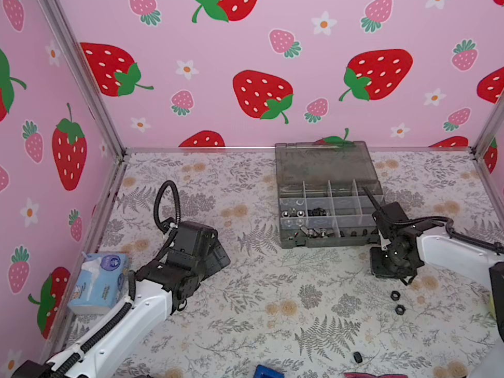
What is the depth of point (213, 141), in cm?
126.1
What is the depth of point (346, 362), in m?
0.825
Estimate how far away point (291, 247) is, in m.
1.002
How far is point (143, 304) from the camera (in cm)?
54.1
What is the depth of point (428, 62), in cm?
104.0
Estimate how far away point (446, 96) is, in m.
1.127
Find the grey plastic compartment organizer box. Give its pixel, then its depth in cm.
(327, 191), 112.3 cm
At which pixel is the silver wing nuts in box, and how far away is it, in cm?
(312, 234), 102.0 cm
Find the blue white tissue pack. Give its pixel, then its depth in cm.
(97, 285), 86.7 cm
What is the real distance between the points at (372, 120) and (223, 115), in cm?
46.7
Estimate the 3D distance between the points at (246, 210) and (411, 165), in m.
0.545
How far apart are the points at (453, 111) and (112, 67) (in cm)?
101.1
